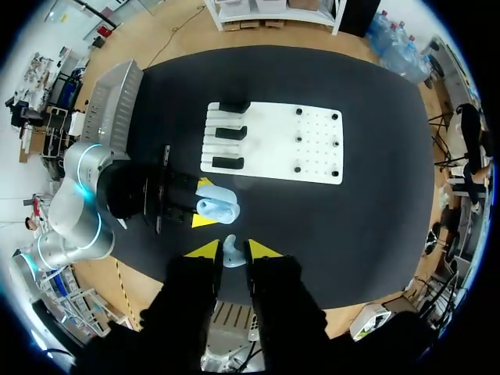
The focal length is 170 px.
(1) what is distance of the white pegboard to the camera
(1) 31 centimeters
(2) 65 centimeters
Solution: (1)
